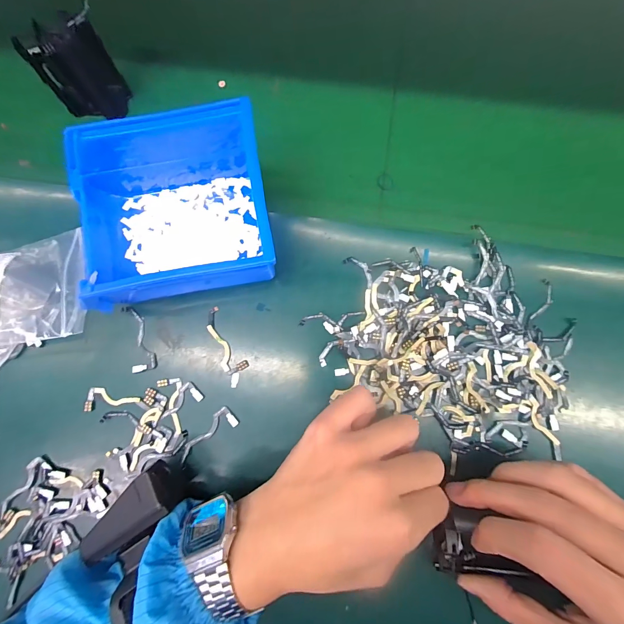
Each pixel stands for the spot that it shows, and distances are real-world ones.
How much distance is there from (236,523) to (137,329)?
16.1cm

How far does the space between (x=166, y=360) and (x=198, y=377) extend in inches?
1.16

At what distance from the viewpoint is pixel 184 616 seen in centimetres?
17.1

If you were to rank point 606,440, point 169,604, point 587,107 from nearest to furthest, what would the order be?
1. point 169,604
2. point 606,440
3. point 587,107

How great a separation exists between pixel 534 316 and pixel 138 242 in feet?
1.033

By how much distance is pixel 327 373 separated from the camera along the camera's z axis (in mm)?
255

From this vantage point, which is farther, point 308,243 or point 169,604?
point 308,243

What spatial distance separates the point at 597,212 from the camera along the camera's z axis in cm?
28.3

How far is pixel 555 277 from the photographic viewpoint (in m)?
0.261

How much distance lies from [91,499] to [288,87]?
37.7 cm

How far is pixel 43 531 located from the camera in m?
0.240

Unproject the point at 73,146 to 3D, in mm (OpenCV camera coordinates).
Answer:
(-154, -107, 216)

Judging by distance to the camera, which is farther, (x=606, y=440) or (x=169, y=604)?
(x=606, y=440)

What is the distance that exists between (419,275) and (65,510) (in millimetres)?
318

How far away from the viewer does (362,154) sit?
0.298 m

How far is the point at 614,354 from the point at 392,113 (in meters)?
0.263

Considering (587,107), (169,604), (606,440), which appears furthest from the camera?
(587,107)

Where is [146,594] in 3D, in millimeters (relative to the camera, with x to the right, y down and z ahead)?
(-87, 148, 171)

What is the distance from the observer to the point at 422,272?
0.853 ft

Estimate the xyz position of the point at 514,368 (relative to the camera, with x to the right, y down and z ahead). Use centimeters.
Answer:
(14.8, 4.2, 24.6)

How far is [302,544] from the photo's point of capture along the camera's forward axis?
176 mm

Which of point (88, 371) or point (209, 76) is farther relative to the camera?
point (209, 76)

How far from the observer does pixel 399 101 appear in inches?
11.92
